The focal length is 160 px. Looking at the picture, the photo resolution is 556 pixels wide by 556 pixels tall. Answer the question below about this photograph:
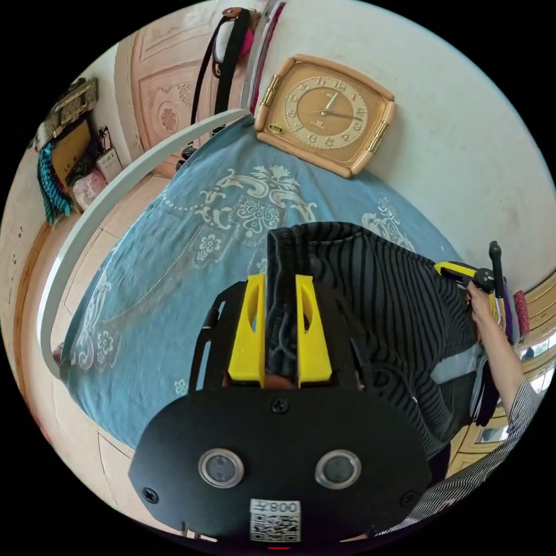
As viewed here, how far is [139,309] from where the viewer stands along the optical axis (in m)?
0.194

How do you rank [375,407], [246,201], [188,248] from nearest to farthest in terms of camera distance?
[375,407]
[188,248]
[246,201]

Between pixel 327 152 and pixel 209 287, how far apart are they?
0.525 m

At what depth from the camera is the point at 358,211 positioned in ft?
1.308

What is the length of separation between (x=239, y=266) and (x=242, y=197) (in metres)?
0.162

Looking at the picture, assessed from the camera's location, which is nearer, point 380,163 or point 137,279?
point 137,279

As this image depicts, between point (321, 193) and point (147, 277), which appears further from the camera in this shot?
point (321, 193)

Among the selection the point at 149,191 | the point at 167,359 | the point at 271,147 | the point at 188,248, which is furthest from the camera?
the point at 149,191

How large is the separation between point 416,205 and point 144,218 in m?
0.956

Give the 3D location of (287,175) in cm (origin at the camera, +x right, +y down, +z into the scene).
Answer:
(1.9, -28.4, 37.5)

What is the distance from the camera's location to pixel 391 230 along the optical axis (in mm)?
415

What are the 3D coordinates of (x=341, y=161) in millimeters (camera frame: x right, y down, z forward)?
(196, -390, 415)

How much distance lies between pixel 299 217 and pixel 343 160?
30.8 centimetres

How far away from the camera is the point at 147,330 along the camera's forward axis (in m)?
0.188

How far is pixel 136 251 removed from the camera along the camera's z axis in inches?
8.62

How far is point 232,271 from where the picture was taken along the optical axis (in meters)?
0.255

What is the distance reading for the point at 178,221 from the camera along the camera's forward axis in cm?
25.8

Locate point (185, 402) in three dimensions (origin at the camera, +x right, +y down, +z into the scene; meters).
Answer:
(-0.036, 0.045, 0.045)

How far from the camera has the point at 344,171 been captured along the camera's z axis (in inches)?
16.51

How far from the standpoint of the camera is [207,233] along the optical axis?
0.265m

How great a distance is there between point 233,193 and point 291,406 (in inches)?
14.49

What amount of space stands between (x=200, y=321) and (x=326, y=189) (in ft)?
1.433

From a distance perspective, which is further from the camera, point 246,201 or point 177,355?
point 246,201
